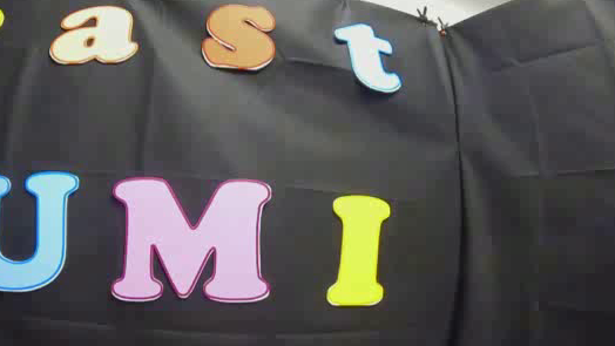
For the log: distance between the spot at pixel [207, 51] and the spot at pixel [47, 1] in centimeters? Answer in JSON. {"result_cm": 55.3}
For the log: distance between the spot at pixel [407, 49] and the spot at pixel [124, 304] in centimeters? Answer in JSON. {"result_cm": 122.6}
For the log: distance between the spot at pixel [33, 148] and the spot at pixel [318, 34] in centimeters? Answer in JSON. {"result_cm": 88.0}
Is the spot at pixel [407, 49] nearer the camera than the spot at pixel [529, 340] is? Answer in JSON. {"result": false}
